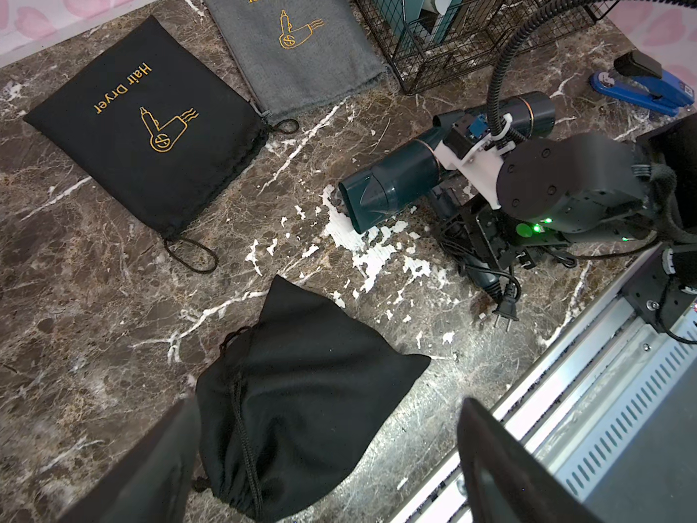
If the black pouch near (150, 135) were spun around to face directly toward the teal dryer near (396, 180), which side of the picture would it be facing, right or left?
right

Which side of the black pouch near (150, 135), left or right as the camera sees it, would you poke so that it slides closer to the teal dryer near (396, 180)?
left

